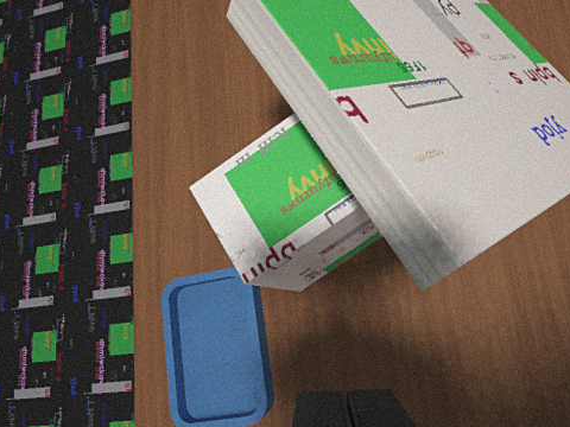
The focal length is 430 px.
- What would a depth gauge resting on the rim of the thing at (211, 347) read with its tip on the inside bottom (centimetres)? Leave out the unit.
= 1.0
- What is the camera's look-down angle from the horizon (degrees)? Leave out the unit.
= 71
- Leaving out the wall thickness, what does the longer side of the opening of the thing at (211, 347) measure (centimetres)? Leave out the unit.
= 7.1
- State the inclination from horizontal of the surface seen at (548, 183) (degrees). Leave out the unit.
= 44
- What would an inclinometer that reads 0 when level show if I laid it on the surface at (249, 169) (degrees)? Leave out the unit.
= 0
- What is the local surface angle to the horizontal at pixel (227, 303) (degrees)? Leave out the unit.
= 0
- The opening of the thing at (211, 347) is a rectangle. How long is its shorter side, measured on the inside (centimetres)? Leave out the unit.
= 4.5
